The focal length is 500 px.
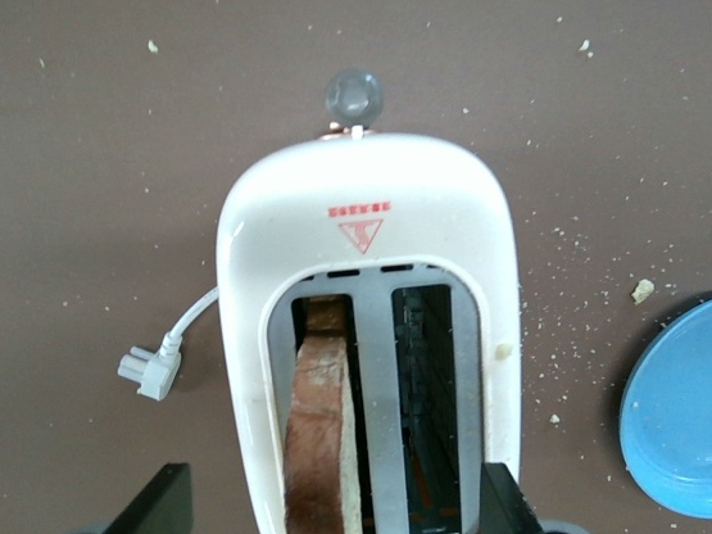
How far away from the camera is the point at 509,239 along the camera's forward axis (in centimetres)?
20.6

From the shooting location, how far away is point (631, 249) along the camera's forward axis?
1.218ft

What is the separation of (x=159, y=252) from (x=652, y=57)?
372 mm

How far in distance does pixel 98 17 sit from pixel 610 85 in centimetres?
34.5

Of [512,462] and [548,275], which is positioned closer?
[512,462]

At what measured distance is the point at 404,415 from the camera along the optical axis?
0.742 feet

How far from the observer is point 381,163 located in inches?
7.62

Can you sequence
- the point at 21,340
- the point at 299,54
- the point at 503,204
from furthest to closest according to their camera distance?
the point at 21,340 → the point at 299,54 → the point at 503,204

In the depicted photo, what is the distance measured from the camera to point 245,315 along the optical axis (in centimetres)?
20.1

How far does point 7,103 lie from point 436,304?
314 millimetres

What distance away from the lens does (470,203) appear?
0.649 ft

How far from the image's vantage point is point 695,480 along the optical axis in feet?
1.327

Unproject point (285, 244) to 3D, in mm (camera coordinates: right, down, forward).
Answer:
(-27, -9, 194)

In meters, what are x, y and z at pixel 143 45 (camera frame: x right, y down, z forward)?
(-0.138, -0.143, 0.330)

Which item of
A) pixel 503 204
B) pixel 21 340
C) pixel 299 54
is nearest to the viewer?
pixel 503 204

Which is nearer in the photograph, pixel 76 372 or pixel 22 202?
pixel 22 202

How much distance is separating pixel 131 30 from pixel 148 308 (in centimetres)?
18.7

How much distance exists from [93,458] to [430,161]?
1.179 ft

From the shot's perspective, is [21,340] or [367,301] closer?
[367,301]

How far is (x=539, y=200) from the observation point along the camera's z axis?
1.185 feet

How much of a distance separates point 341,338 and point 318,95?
19.5cm

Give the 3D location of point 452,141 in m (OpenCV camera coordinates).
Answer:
(0.068, -0.087, 0.350)

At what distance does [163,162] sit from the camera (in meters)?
0.344
